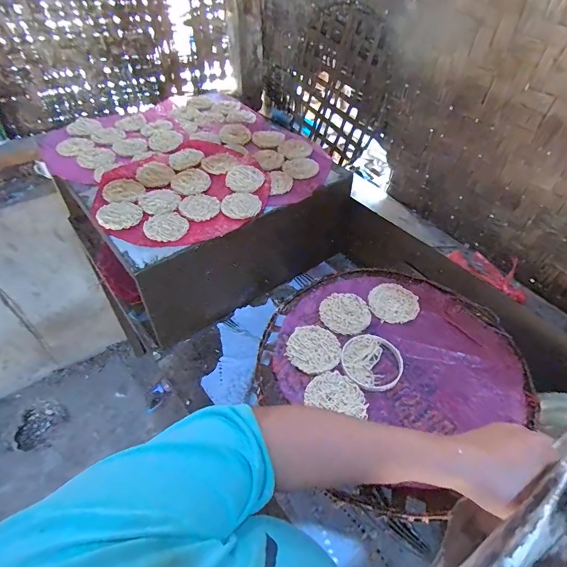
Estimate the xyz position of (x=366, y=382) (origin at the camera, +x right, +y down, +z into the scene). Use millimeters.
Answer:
(117, 139, 527)

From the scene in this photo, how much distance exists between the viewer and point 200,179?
0.799m

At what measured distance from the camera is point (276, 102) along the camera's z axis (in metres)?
1.352

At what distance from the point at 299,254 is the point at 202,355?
32.0 cm

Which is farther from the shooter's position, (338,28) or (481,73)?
(338,28)

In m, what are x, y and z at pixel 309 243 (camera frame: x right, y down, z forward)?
(0.063, -0.095, 0.891)

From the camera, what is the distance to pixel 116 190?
29.81 inches

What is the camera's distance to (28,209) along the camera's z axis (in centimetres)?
103.7

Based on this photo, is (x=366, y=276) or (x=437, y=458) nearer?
(x=437, y=458)

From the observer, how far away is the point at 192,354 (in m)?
0.788

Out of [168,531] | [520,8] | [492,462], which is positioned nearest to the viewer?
[168,531]

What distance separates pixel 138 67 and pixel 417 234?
99.7 centimetres

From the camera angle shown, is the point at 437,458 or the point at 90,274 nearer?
the point at 437,458

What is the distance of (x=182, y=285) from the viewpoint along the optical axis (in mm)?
731

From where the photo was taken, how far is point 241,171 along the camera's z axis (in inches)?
32.02

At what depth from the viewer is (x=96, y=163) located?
2.725 ft

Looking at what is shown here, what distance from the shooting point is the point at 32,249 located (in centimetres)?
114.4

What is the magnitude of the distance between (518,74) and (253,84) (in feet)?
3.057

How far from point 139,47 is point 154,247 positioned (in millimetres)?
854

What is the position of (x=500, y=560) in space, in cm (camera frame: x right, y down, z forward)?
(13.0, 16.7, 22.4)

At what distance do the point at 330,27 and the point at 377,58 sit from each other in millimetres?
191

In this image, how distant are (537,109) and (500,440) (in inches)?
24.62

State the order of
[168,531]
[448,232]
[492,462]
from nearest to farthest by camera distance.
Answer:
1. [168,531]
2. [492,462]
3. [448,232]
